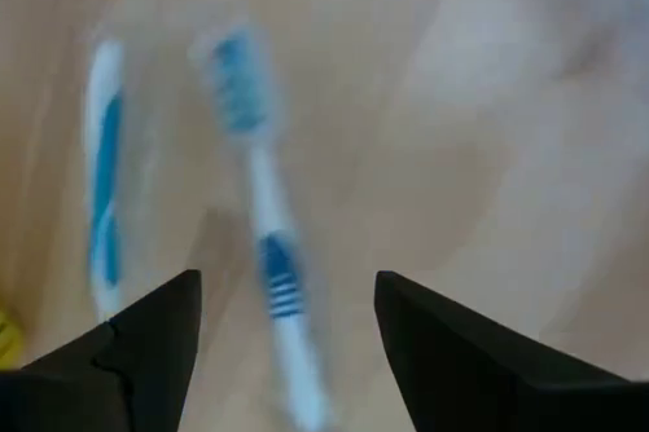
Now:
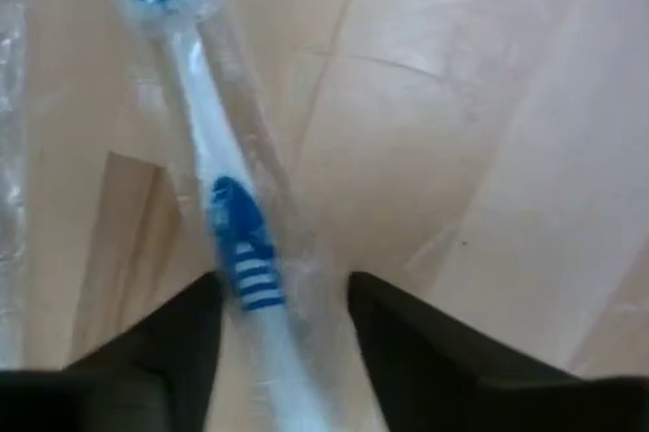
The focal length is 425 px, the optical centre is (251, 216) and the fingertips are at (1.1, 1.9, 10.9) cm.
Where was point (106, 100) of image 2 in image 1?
[210, 178]
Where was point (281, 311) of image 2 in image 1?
[300, 317]
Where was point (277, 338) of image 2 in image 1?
[297, 333]
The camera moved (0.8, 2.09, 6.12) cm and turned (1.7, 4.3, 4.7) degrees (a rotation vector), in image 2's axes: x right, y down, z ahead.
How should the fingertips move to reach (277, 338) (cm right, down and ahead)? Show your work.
In image 1: (297, 333)
Lens distortion: too large to triangulate
Estimated depth: about 10.8 cm
Right of the camera = (x - centre x) * depth / focal length = (277 - 251) * 10.8 / 425 = 0.7 cm
Down from the camera = (y - centre y) * depth / focal length = (338 - 216) * 10.8 / 425 = 3.1 cm
From the fingertips = (right, down, depth) - fingertips = (0.7, 3.1, 10.8) - (1.1, 1.9, 10.9) = (-0.4, 1.2, -0.1) cm
Is that point where the fingertips would close? maybe
